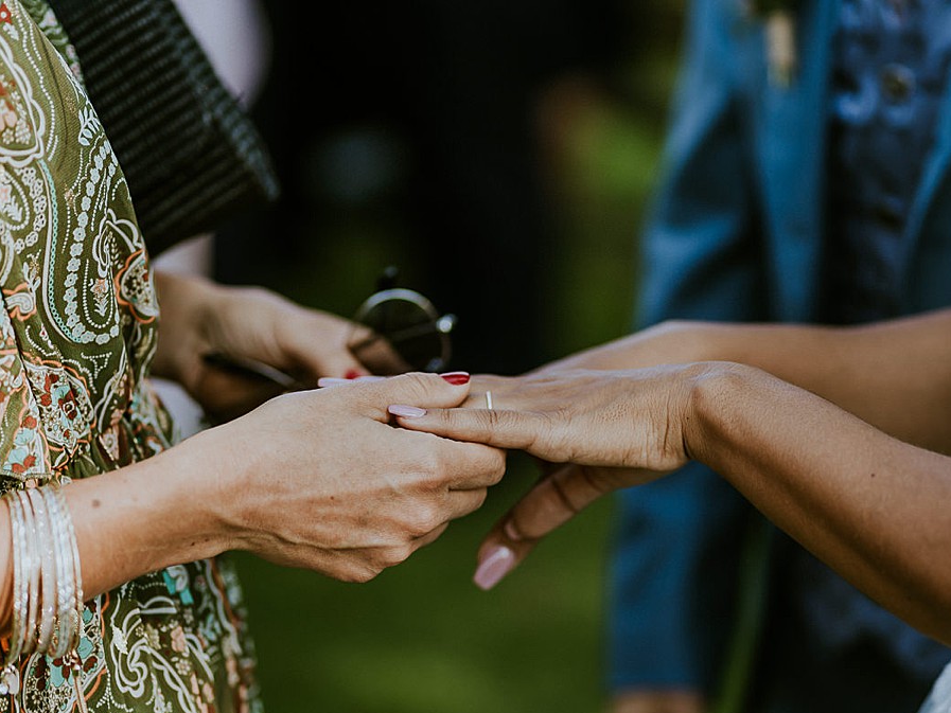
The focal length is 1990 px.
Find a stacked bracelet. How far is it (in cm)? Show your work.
Pixel: (41, 580)
Edges: (16, 692), (45, 488)
Apparent size = sqrt((45 - 16)^2 + (692 - 488)^2) = 206 px
Real size ≈ 6.8 cm
Distance = focal length * real size / apparent size = 1990 * 6.8 / 206 = 65.7 cm
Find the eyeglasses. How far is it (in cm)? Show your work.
Pixel: (374, 338)
Edges: (209, 363), (455, 318)
Apparent size = sqrt((455 - 209)^2 + (363 - 318)^2) = 250 px
Real size ≈ 10.5 cm
Distance = focal length * real size / apparent size = 1990 * 10.5 / 250 = 83.6 cm
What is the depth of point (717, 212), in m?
1.018
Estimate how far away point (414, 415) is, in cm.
72.4
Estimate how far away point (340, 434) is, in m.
0.706
